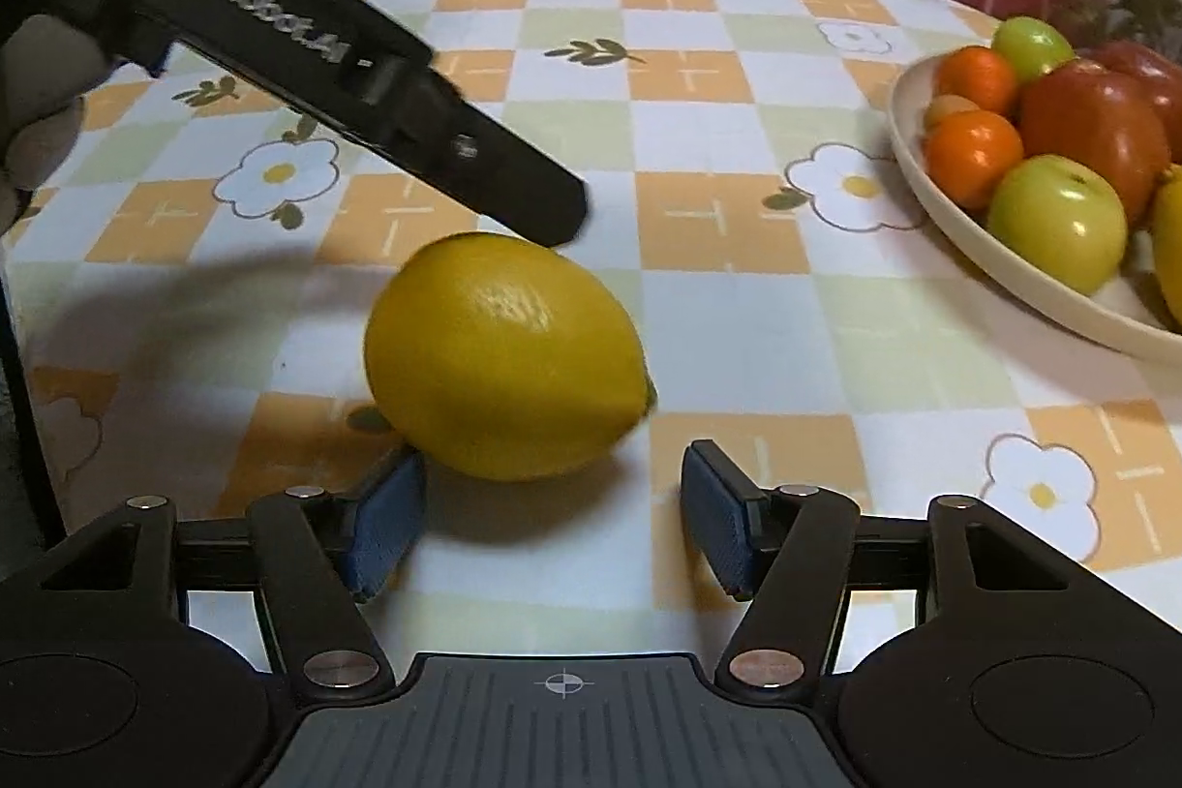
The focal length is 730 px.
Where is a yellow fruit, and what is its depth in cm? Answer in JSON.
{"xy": [500, 355], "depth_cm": 12.0}
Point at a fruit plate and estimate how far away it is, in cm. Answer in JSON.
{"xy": [1129, 325], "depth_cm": 15.8}
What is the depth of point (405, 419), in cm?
12.8
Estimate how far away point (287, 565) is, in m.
0.075
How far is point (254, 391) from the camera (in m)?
0.197
